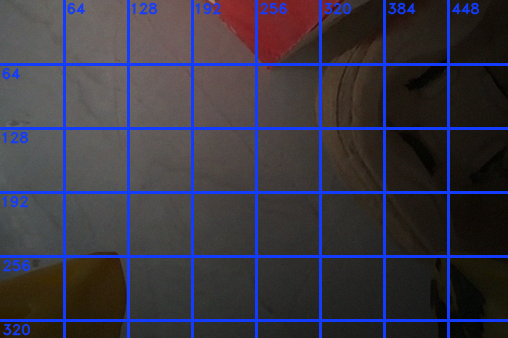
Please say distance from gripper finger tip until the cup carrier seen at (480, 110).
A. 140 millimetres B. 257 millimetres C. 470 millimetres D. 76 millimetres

A

